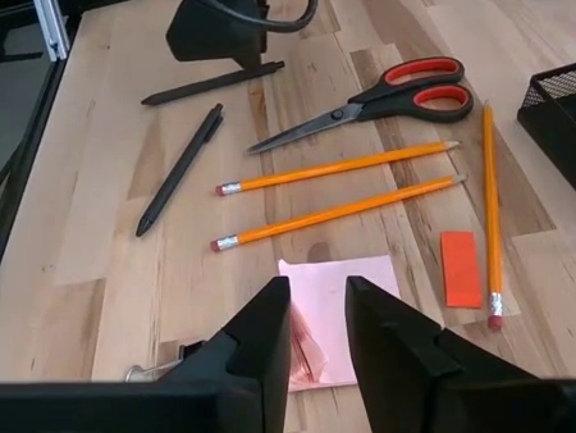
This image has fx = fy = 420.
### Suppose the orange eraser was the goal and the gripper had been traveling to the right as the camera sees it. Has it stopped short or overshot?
stopped short

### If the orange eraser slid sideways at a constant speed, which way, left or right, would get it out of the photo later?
left

